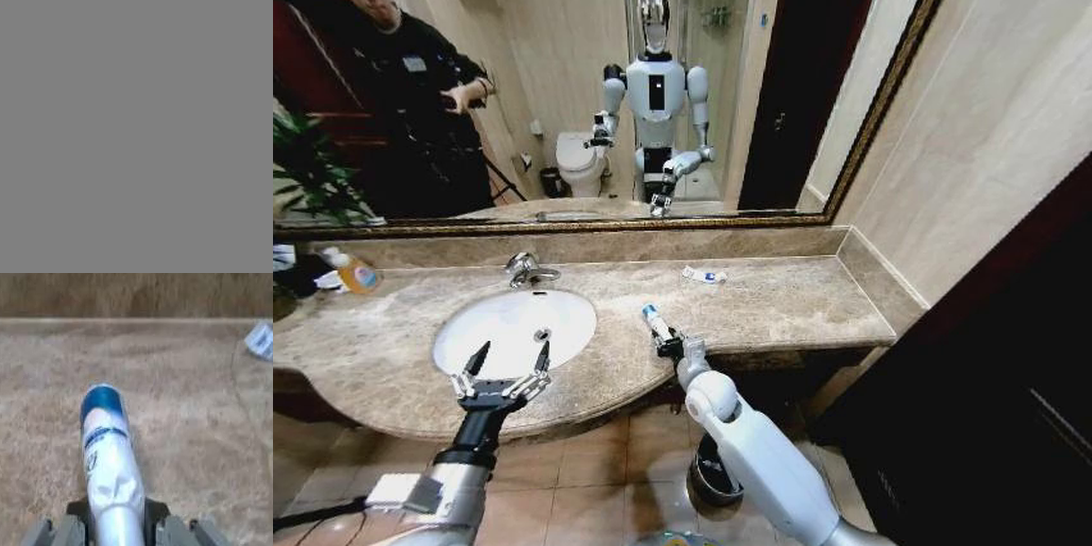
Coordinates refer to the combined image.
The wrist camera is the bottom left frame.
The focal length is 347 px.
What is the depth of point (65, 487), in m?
0.264
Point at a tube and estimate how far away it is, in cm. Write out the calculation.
Position in the image: (107, 453)
Endpoints: (85, 472), (138, 466)
Span in the image = √((138 - 85)² + (472 - 466)²) = 53 px
Real span ≈ 3.3 cm
Distance from the camera = focal length · real span / span in the image = 347 · 3.3 / 53 = 21.6 cm
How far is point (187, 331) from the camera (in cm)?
45.5
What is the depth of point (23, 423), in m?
0.340
